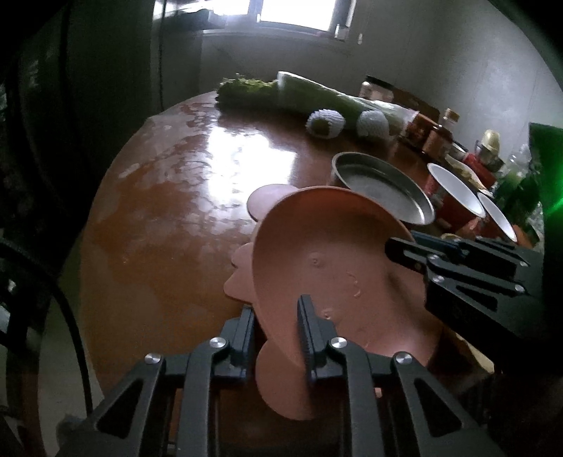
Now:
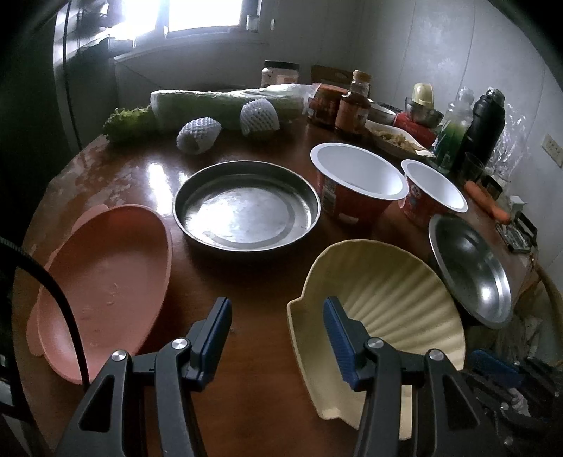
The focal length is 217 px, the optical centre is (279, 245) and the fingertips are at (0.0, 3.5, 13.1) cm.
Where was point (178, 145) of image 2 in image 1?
[308, 125]
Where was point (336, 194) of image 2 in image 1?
[443, 202]
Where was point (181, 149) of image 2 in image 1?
[308, 130]
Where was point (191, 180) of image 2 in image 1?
[338, 159]
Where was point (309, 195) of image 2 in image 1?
[420, 199]
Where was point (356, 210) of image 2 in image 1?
[452, 217]
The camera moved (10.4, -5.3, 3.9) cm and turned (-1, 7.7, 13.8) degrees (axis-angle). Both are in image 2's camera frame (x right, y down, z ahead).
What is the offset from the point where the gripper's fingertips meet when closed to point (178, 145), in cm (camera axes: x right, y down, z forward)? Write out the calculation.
In image 1: (308, 125)
Lens distortion: too large to triangulate
Estimated depth ~ 26.6 cm
Right of the camera ~ -14.7 cm
Down from the camera ~ -14.6 cm
From the fingertips = (right, down, depth) - fingertips = (-14.7, -14.6, 26.6) - (0.0, 3.5, 13.1) = (-14.7, -18.1, 13.5) cm
Between the fingers? no
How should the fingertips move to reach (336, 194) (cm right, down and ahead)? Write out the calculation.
In image 1: (443, 202)
Lens distortion: too large to triangulate
Estimated depth ~ 19.3 cm
Right of the camera ~ 5.3 cm
Down from the camera ~ -4.8 cm
From the fingertips = (right, down, depth) - fingertips = (5.3, -4.8, 19.3) - (0.0, 3.5, 13.1) = (5.3, -8.3, 6.2) cm
Between the fingers? no
